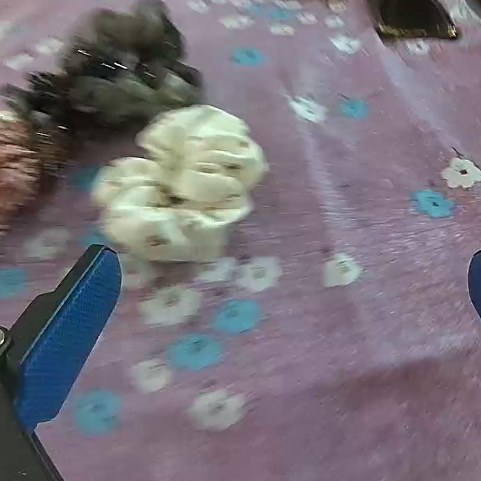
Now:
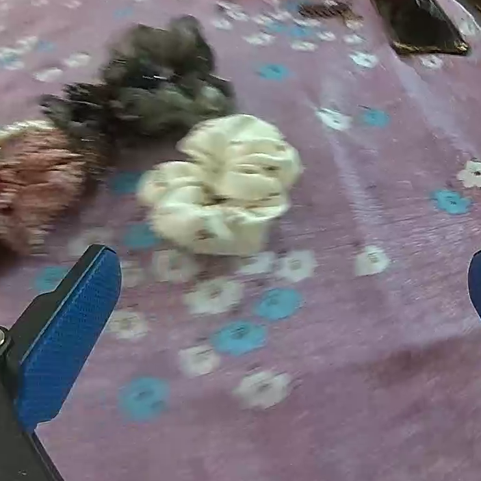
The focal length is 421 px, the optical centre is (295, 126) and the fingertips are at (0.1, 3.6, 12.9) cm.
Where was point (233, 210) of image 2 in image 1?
[189, 213]
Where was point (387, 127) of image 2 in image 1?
[367, 118]
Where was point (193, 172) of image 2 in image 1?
[150, 170]
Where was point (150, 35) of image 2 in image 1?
[114, 21]
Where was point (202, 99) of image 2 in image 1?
[165, 89]
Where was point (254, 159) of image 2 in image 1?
[214, 157]
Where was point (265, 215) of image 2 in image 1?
[223, 219]
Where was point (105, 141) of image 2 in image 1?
[65, 134]
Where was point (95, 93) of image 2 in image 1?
[56, 83]
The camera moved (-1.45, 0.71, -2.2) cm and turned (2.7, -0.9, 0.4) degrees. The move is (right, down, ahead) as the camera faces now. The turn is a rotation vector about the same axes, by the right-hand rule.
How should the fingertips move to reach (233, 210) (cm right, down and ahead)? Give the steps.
Match in image 1: (189, 213)
Lens distortion: too large to triangulate
Estimated depth ≈ 21.6 cm
Right of the camera = (x − centre x) × depth ÷ focal length = (233 − 295) × 21.6 ÷ 421 = -3.2 cm
Down from the camera = (y − centre y) × depth ÷ focal length = (210 − 126) × 21.6 ÷ 421 = 4.3 cm
From the fingertips = (right, down, depth) − fingertips = (-3.2, 4.3, 21.6) − (0.1, 3.6, 12.9) = (-3.3, 0.7, 8.7) cm
Between the fingers? no
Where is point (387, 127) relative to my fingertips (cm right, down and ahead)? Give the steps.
Match in image 1: (367, 118)
Lens distortion: too large to triangulate
Estimated depth ≈ 30.6 cm
Right of the camera = (x − centre x) × depth ÷ focal length = (387 − 295) × 30.6 ÷ 421 = 6.7 cm
Down from the camera = (y − centre y) × depth ÷ focal length = (127 − 126) × 30.6 ÷ 421 = 0.1 cm
From the fingertips = (right, down, depth) − fingertips = (6.7, 0.1, 30.6) − (0.1, 3.6, 12.9) = (6.6, -3.5, 17.7) cm
Between the fingers? no
